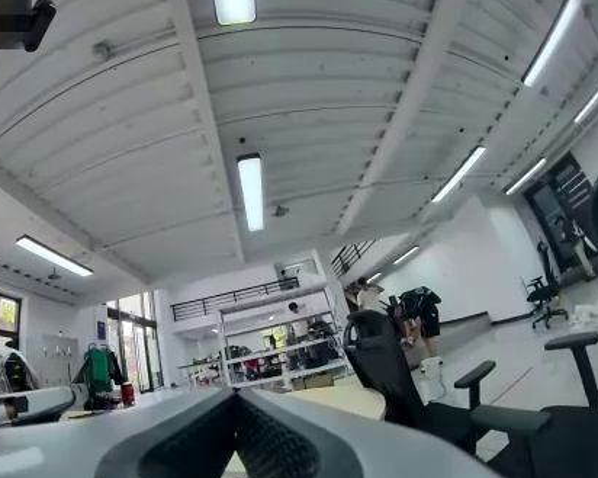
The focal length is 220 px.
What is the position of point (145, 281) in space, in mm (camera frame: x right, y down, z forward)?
(-2747, 691, 3278)

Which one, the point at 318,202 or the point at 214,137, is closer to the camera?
the point at 214,137

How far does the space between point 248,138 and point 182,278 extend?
9.335 feet

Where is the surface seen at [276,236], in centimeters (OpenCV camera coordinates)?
(-38.0, -5.6, 381.3)

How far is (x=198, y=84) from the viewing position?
4.125 feet

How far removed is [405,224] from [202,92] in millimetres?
4450

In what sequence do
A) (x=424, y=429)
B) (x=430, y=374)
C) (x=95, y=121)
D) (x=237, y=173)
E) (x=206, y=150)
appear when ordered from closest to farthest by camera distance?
(x=424, y=429), (x=95, y=121), (x=206, y=150), (x=237, y=173), (x=430, y=374)

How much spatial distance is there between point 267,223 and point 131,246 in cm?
208.1

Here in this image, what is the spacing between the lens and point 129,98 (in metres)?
1.187

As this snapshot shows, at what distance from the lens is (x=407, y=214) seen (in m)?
4.604

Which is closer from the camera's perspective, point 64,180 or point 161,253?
point 64,180

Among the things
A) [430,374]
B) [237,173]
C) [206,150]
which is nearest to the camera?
[206,150]

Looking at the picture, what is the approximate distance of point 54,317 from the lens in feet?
7.337

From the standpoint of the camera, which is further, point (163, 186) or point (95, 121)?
point (163, 186)

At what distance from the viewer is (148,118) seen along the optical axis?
54.45 inches

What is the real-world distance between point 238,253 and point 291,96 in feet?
8.134

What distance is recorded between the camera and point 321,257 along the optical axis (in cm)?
408.6

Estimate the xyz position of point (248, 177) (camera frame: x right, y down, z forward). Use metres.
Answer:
(-0.426, -0.551, 1.922)

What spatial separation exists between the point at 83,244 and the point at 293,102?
9.103 ft

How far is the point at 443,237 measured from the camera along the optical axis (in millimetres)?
4814

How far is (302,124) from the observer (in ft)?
6.776

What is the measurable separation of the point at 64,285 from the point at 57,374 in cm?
169.2

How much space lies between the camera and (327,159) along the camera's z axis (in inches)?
102.47
